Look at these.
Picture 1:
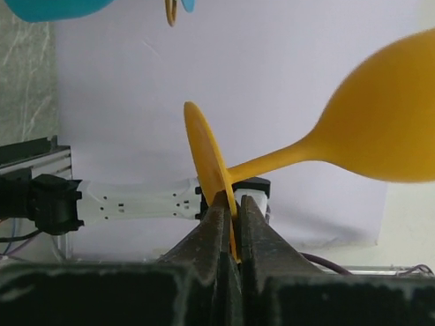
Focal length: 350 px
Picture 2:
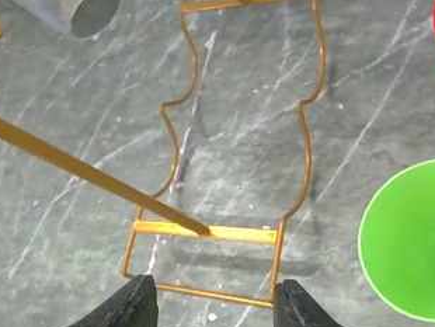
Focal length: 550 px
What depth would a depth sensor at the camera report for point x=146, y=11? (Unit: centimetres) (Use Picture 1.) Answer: That's 80.0 cm.
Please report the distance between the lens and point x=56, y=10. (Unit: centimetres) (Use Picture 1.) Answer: The depth is 33.2 cm.
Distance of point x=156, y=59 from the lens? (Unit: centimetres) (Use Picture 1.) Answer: Roughly 82.4 cm.
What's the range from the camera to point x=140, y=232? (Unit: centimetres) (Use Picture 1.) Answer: I'd say 92.5 cm.
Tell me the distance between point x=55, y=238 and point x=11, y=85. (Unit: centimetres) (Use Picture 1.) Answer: Somewhere around 39.6 cm.
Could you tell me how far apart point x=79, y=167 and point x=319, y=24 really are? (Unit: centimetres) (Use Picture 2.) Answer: Just about 30.8 cm.
